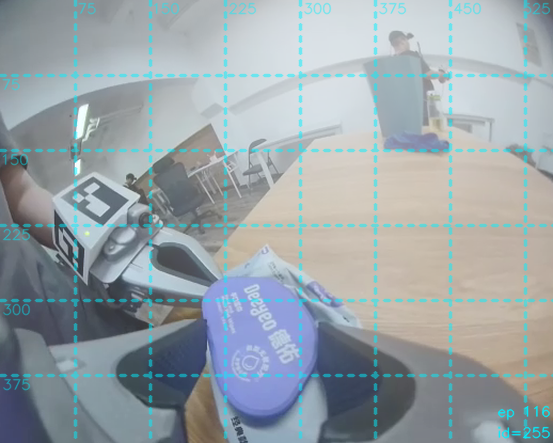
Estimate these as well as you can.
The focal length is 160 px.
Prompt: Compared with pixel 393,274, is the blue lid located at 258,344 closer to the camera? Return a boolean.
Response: true

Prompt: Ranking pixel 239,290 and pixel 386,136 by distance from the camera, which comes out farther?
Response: pixel 386,136

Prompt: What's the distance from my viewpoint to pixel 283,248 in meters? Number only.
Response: 0.213

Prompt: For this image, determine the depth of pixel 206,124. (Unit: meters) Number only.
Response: 2.643

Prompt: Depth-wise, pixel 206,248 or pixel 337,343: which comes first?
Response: pixel 337,343

